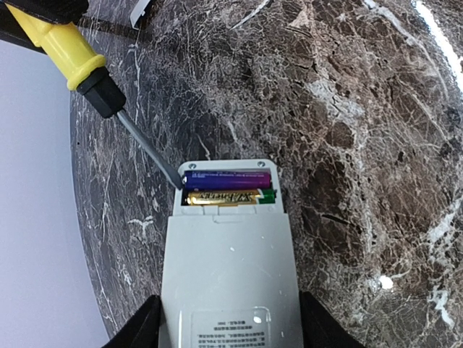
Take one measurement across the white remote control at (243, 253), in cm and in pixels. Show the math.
Actual span ≈ 5.3 cm
Edge pixels: (164, 253), (293, 253)
Span in the image = 293 − 164 = 129 px
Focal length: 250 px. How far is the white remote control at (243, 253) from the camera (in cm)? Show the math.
Distance from the camera = focal length × actual span / span in the image = 250 × 5.3 / 129 = 10.3 cm
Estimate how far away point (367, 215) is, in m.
0.12
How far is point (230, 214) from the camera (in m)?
0.11
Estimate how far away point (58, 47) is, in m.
0.07
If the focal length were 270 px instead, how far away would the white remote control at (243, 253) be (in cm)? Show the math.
Distance from the camera = focal length × actual span / span in the image = 270 × 5.3 / 129 = 11.1 cm
